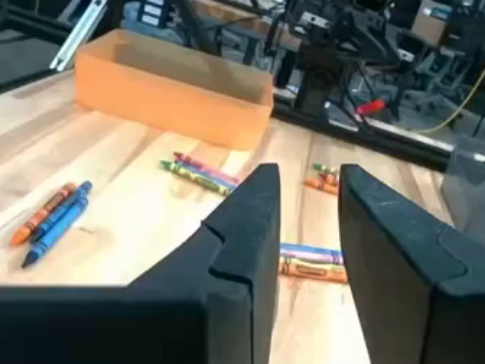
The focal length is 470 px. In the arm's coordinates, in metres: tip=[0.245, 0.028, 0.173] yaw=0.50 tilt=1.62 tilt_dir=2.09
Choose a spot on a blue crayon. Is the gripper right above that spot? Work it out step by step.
Blue crayon: pixel (48, 241)
Where the gripper would land: below the image
Error right in the image ≈ -0.129 m
Error up in the image ≈ 0.194 m
Image right, in the arm's axes = (cos(yaw), sin(yaw)) = (cos(0.50), sin(0.50)) = (0.878, 0.479)
Image up, in the arm's axes = (-sin(yaw), cos(yaw)) = (-0.479, 0.878)
Move = error right * image right + error up * image up = -0.129 * (0.878, 0.479) + 0.194 * (-0.479, 0.878) = (-0.206, 0.109) m
New position = tip + move = (0.245, 0.028) + (-0.206, 0.109) = (0.039, 0.137) m
Distance to move = sqrt((-0.206)^2 + 0.109^2) = 0.233 m
Lined up (within 0.02 m)? 0.233 >= 0.02, so no
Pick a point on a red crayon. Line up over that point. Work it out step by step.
Red crayon: pixel (182, 158)
Where the gripper would land: below the image
Error right in the image ≈ -0.068 m
Error up in the image ≈ 0.388 m
Image right, in the arm's axes = (cos(yaw), sin(yaw)) = (cos(0.50), sin(0.50)) = (0.878, 0.479)
Image up, in the arm's axes = (-sin(yaw), cos(yaw)) = (-0.479, 0.878)
Move = error right * image right + error up * image up = -0.068 * (0.878, 0.479) + 0.388 * (-0.479, 0.878) = (-0.246, 0.308) m
New position = tip + move = (0.245, 0.028) + (-0.246, 0.308) = (-0.001, 0.336) m
Distance to move = sqrt((-0.246)^2 + 0.308^2) = 0.394 m
Already lined up (within 0.02 m)? 0.394 >= 0.02, so no
